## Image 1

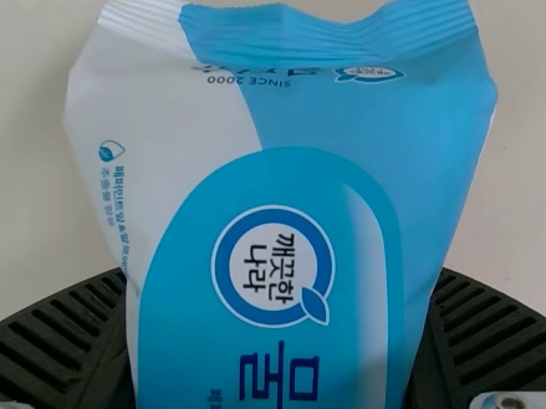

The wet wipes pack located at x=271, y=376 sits 8.3 cm from the camera.
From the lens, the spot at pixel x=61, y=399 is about 7.8 cm away.
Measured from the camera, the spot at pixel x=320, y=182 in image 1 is 8.2 cm away.
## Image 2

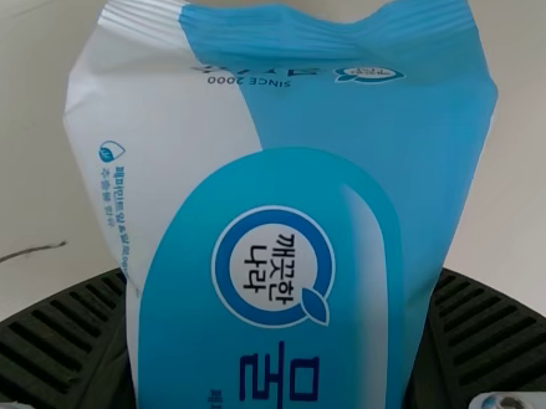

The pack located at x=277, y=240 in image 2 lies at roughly 8.3 cm from the camera.
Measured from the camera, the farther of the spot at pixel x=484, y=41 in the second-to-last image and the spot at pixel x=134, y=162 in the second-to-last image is the spot at pixel x=484, y=41 in the second-to-last image.
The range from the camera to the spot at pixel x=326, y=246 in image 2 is 8.2 cm.
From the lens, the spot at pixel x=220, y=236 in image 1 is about 8.3 cm away.
